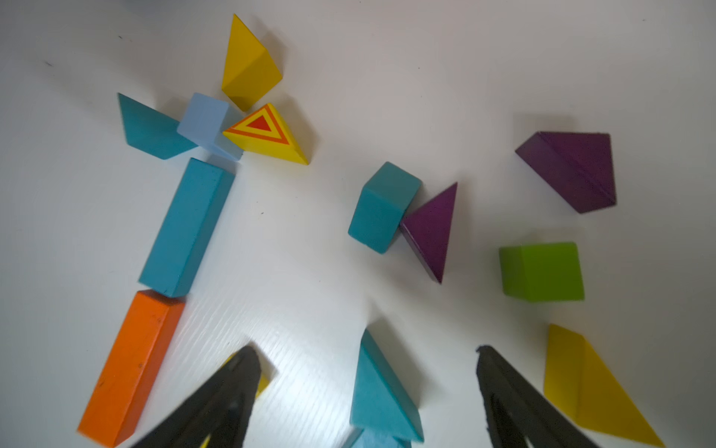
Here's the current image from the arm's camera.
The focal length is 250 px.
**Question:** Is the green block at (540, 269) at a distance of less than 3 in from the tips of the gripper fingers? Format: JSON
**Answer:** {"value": false}

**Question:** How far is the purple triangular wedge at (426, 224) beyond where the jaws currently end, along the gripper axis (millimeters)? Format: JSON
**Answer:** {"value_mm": 71}

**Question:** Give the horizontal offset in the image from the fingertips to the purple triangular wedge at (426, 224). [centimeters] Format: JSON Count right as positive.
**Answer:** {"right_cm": 3.7}

